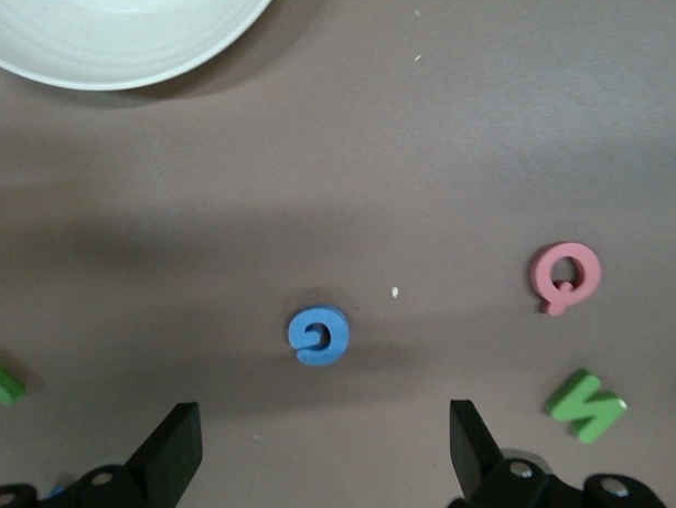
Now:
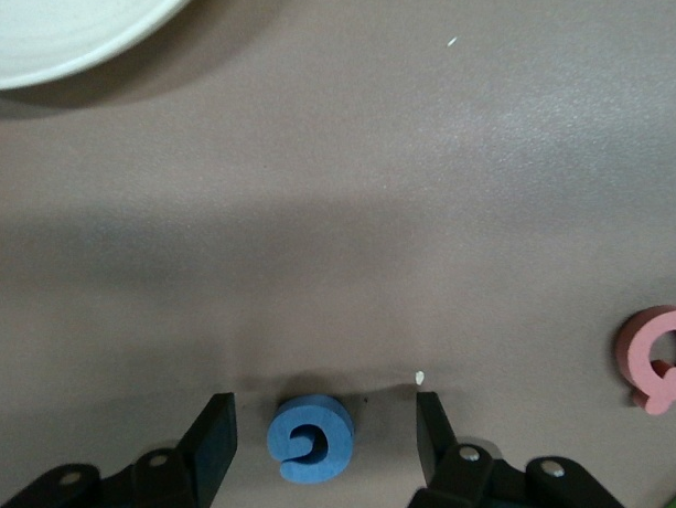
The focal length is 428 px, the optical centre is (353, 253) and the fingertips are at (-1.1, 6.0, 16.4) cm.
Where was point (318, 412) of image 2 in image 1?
[323, 313]
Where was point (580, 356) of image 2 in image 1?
[505, 277]
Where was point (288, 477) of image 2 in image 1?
[303, 360]
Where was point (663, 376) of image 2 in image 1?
[559, 288]
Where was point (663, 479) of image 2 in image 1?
[563, 365]
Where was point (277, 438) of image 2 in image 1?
[295, 333]
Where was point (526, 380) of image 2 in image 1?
[469, 295]
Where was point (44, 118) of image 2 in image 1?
[134, 108]
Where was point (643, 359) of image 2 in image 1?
[546, 277]
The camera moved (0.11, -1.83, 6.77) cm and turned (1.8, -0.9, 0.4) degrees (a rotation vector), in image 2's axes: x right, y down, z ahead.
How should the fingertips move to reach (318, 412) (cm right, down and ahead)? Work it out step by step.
In image 1: (323, 313)
Lens distortion: small
Corrected for the turn = (323, 313) rotated by (-1.8, 0.9, -0.4) degrees = (330, 327)
Parallax in y = 327 - 412 = -85 px
Pixels from centre = 327 - 253 = 74 px
Depth = (focal length * move down - pixels from centre * move ahead) / parallax = (428 * (-1.83) - 74 * 6.77) / (-85) = (-783.24 - 500.98) / (-85) = -1284.22 / (-85) = 15.1 cm
Right of the camera = (x - centre x) * depth / focal length = (318 - 353) * 15.1 / 428 = -1.2 cm
Down from the camera = (y - centre y) * depth / focal length = (412 - 253) * 15.1 / 428 = 5.6 cm
From the fingertips = (right, down, depth) - fingertips = (-1.2, 5.6, 15.1) - (-1.1, 6.0, 16.4) = (-0.1, -0.4, -1.3) cm
Between the fingers? yes
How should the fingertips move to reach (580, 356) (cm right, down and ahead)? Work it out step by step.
In image 1: (505, 277)
Lens distortion: small
Corrected for the turn = (505, 277) rotated by (-1.8, 0.9, -0.4) degrees = (513, 290)
Parallax in x = 513 - 580 = -67 px
Pixels from centre = 513 - 353 = 160 px
Depth = (focal length * move right - pixels from centre * move ahead) / parallax = (428 * 0.11 - 160 * 6.77) / (-67) = (47.08 - 1083.2) / (-67) = -1036.12 / (-67) = 15.5 cm
Right of the camera = (x - centre x) * depth / focal length = (580 - 353) * 15.5 / 428 = 8.2 cm
Down from the camera = (y - centre y) * depth / focal length = (356 - 253) * 15.5 / 428 = 3.7 cm
From the fingertips = (right, down, depth) - fingertips = (8.2, 3.7, 15.5) - (-1.1, 6.0, 16.4) = (9.3, -2.3, -0.9) cm
Between the fingers? no
